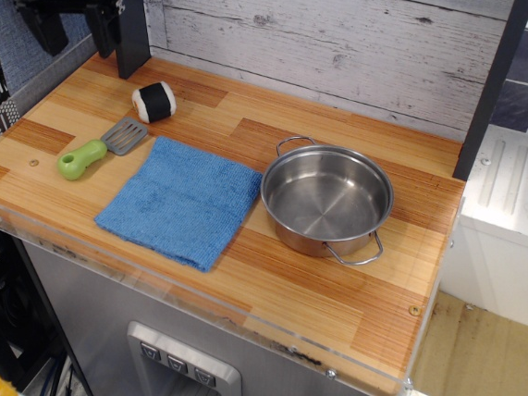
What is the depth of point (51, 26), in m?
0.49
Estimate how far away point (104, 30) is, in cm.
45.2
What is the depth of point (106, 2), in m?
0.44
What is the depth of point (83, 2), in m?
0.45
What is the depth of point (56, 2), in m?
0.46
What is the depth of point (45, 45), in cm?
48.7
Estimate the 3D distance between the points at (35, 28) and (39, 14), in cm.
1.2
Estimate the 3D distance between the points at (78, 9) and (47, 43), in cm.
4.9
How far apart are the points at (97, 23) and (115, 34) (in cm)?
3.4
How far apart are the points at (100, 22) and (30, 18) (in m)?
0.07
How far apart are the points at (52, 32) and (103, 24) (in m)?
0.07
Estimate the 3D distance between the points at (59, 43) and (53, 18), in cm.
2.3
